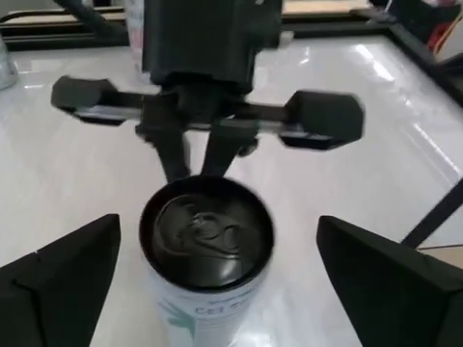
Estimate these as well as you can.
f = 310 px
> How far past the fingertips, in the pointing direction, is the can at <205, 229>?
8 millimetres
